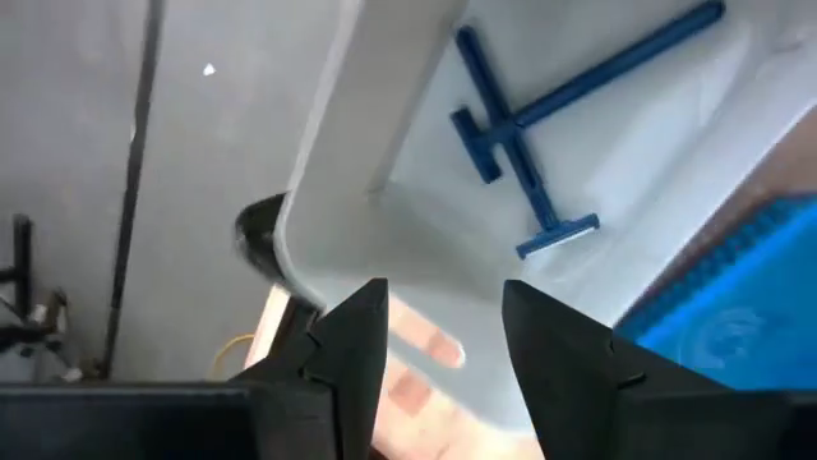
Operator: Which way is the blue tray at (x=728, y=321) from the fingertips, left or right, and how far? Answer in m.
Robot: 0.135 metres right.
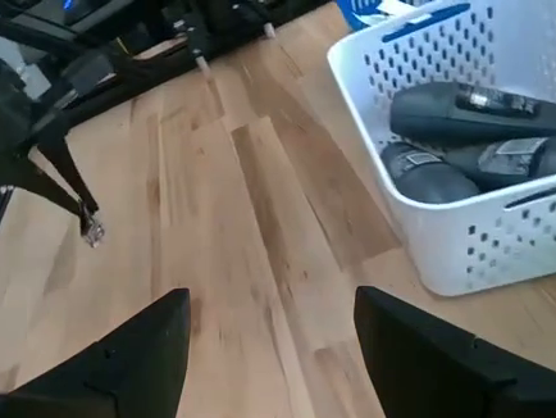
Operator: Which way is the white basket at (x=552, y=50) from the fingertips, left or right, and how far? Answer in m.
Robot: 0.199 metres right.
